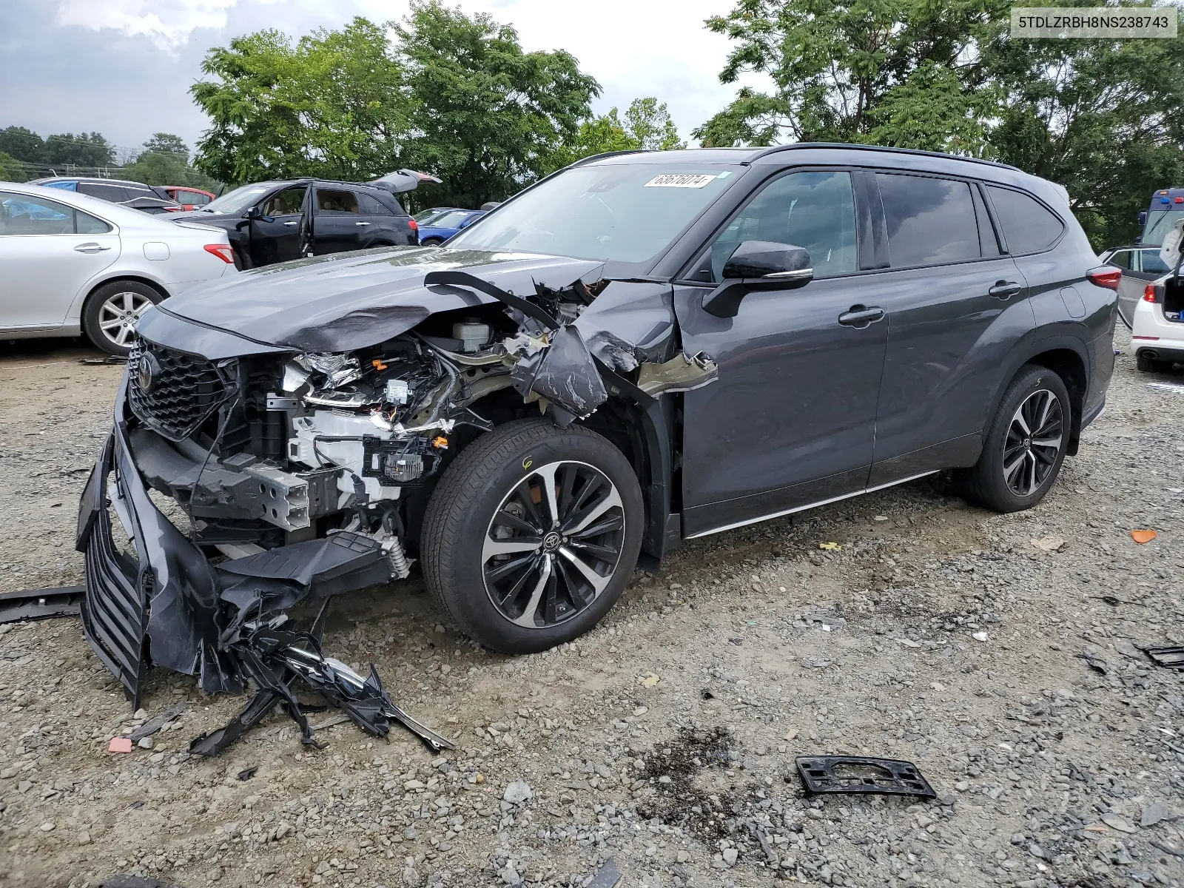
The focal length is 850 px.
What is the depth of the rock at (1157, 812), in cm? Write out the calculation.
Endpoints: (1140, 824), (1178, 812)
Real span: about 11.3 cm
Span in pixels = sqrt((1178 - 1140)^2 + (824 - 812)^2) = 40 px
Depth = focal length * real span / span in pixels = 850 * 11.3 / 40 = 240.1 cm
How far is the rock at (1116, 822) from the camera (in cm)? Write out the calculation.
Endpoints: (1100, 816), (1135, 830)
Real span: about 10.5 cm
Span in pixels = sqrt((1135 - 1100)^2 + (830 - 816)^2) = 38 px
Depth = focal length * real span / span in pixels = 850 * 10.5 / 38 = 234.9 cm
